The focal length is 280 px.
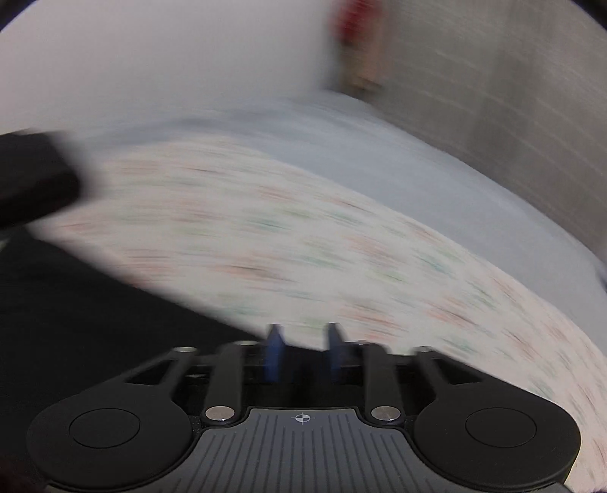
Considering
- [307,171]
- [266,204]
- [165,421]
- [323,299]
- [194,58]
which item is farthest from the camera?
[194,58]

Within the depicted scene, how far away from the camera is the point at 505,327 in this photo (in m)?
0.345

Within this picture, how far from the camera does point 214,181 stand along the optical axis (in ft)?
1.362

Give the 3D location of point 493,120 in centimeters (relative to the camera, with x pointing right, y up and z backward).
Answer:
(127.6, 96.0, -141.3)

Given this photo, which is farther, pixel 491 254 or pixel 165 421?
pixel 491 254

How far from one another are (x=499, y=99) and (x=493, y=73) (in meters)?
0.197

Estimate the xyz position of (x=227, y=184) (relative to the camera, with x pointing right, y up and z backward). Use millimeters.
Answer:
(-121, 124, -421)

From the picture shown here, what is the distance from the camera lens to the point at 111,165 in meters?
0.378

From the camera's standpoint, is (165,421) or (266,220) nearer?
(165,421)

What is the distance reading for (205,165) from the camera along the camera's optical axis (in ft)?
1.442

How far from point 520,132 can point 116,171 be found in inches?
83.66

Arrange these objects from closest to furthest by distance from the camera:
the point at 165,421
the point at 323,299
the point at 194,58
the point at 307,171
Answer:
1. the point at 165,421
2. the point at 323,299
3. the point at 307,171
4. the point at 194,58

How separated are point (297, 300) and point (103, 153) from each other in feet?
1.466

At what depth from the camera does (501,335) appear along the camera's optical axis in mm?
329

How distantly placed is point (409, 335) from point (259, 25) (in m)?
1.524

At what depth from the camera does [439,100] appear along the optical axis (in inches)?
62.21

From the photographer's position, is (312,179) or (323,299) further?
(312,179)

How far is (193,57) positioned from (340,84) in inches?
49.94

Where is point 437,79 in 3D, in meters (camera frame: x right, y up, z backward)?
(0.927, 1.283, -1.509)

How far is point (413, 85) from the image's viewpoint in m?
1.633

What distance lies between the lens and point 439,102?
5.215ft

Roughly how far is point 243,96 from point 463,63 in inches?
58.24

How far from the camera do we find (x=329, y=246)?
15.08 inches
